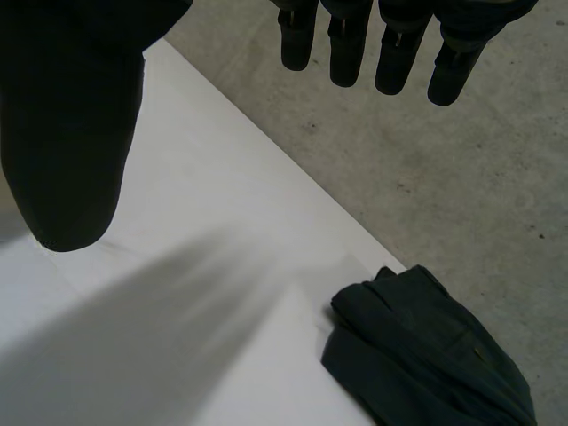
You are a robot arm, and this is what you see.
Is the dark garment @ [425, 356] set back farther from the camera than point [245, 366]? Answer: yes
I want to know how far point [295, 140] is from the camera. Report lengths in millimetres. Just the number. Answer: 699
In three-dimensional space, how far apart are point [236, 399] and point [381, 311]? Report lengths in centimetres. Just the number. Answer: 17.7
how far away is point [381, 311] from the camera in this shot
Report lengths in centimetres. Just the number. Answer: 34.2
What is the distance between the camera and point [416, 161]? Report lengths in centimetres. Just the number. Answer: 63.8
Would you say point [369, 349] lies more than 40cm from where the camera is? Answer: no
